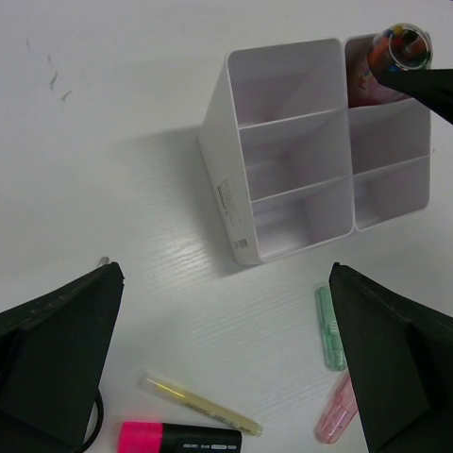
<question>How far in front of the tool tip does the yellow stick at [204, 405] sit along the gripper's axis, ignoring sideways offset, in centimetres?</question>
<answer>0.7 centimetres in the pointing direction.</answer>
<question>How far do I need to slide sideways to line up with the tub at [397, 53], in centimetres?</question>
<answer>12.3 centimetres to the right, more or less.</answer>
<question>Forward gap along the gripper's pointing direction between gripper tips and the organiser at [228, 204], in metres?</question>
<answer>The organiser at [228, 204]: 0.144 metres.</answer>
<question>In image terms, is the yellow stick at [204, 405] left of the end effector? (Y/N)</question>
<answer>Y</answer>
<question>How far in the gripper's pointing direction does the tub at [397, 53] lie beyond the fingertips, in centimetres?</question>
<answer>18.8 centimetres forward.</answer>
